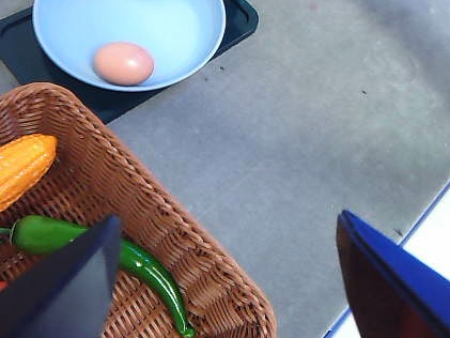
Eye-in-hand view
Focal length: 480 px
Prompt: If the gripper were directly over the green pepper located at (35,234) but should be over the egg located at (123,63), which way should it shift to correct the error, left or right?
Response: right

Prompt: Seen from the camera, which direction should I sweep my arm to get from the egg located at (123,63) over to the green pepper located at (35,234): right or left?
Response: left

